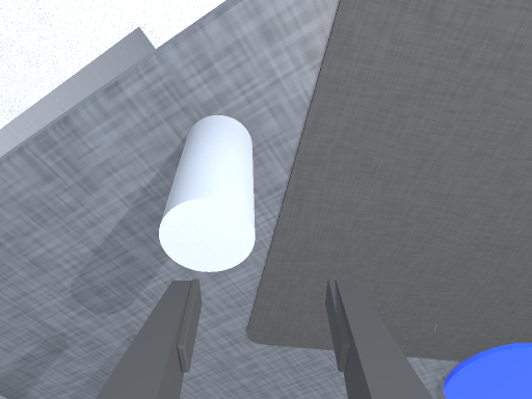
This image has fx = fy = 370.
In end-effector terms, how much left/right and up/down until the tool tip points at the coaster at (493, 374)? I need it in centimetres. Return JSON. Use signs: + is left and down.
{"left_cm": -19.8, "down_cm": 21.3}
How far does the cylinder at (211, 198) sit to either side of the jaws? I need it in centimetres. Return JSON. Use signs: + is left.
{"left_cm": 1.7}
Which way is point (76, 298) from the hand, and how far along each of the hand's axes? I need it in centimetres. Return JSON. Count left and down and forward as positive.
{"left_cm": 12.8, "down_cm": 10.6, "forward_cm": 10.1}
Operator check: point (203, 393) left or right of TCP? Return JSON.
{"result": "left"}
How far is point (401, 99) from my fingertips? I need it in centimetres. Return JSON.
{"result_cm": 12.3}
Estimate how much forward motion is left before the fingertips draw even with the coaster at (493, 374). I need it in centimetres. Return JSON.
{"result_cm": 11.3}
